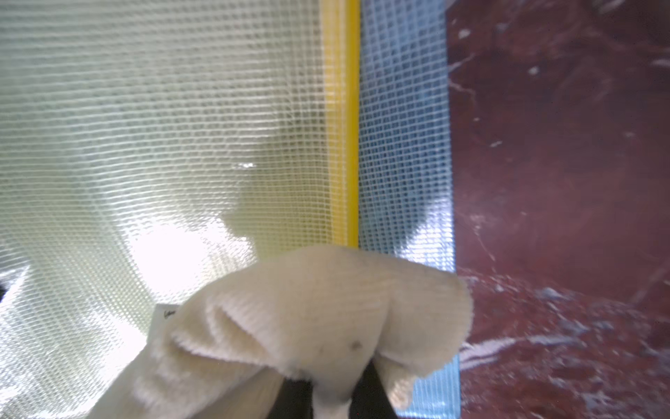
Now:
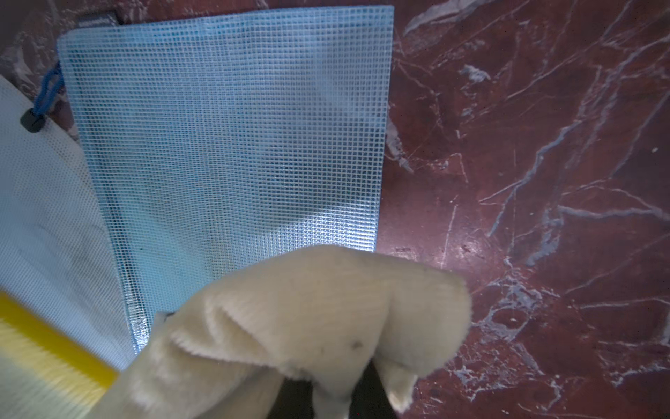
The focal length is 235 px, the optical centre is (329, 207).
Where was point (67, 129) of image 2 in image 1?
out of view
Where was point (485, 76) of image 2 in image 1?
out of view
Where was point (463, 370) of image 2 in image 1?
[597, 395]
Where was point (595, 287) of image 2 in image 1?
out of view
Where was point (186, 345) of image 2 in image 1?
moved
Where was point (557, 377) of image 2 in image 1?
out of view
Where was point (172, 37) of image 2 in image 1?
out of view
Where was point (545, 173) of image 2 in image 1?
out of view
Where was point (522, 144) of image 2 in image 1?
out of view
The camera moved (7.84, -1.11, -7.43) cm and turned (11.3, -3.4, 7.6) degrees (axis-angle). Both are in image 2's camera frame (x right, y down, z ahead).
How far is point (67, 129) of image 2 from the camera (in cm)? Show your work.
Same point in image 1: out of view, so can't triangulate
Depth ≈ 20.1 cm
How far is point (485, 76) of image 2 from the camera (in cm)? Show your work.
Same point in image 1: out of view, so can't triangulate
Depth ≈ 13.2 cm
